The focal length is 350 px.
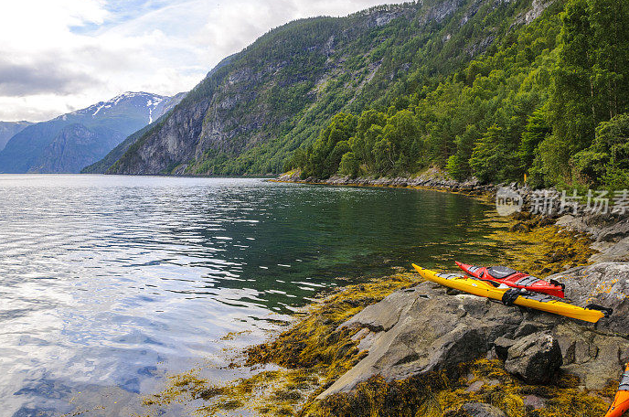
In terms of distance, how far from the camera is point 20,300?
57.4ft

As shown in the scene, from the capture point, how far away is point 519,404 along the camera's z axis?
7299mm

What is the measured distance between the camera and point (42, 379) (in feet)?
36.1

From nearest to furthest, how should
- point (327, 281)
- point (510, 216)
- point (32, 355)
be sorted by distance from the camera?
point (32, 355)
point (327, 281)
point (510, 216)

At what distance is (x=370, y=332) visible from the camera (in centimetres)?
1127

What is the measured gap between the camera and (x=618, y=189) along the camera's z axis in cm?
2512

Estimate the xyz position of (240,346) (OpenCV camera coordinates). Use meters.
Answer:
(-2.53, 4.77, 12.54)

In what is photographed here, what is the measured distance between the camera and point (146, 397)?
9.76 m

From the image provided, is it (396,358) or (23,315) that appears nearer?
(396,358)

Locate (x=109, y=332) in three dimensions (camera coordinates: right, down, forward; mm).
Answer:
(-7822, 4735, 14089)

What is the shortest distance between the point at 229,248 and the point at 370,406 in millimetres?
21605

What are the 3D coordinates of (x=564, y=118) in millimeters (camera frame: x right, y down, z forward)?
(24996, -8989, 33886)

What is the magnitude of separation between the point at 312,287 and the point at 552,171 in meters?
35.9

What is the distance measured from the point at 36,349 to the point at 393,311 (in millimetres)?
12333

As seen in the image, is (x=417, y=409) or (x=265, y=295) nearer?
(x=417, y=409)

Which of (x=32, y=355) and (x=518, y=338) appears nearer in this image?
(x=518, y=338)

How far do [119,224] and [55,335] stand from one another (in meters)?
30.0

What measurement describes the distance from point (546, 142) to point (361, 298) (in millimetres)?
39828

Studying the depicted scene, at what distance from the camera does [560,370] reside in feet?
26.4

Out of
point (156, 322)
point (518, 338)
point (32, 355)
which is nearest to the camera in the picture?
point (518, 338)

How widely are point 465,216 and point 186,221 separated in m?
32.5

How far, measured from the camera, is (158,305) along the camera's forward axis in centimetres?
1644

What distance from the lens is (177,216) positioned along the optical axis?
4800 cm
